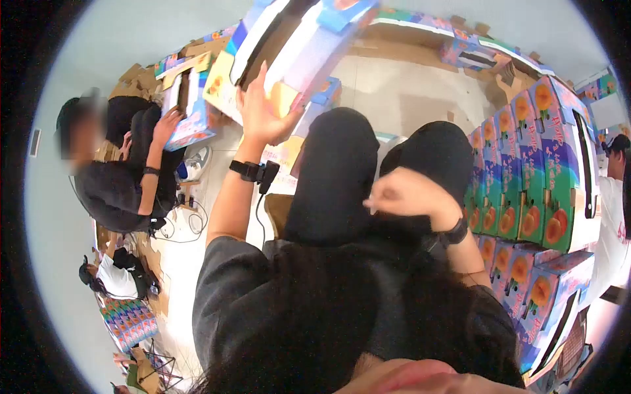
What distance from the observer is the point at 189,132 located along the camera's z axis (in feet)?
1.929

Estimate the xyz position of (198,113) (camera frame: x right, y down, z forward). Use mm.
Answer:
(-492, -301, 582)

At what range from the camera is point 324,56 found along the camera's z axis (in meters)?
0.311

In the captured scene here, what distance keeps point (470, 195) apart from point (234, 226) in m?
0.788

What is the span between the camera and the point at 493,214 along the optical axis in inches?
19.30

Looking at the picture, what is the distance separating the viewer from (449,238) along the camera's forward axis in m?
0.286

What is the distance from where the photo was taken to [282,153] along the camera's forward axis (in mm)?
658

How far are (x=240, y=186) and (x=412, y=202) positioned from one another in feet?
0.987

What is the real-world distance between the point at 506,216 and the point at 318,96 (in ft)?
2.373

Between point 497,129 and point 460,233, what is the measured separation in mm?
462

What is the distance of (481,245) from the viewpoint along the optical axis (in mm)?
516

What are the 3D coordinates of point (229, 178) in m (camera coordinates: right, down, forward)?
(-0.191, -0.031, 0.343)

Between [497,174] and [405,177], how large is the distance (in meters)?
0.449

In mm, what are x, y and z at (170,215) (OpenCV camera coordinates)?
(-1079, 141, 1025)

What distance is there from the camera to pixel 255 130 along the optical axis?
0.353 metres

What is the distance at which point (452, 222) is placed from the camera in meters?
0.273

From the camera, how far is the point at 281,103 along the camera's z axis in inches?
13.80

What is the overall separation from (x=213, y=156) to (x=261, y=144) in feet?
2.864
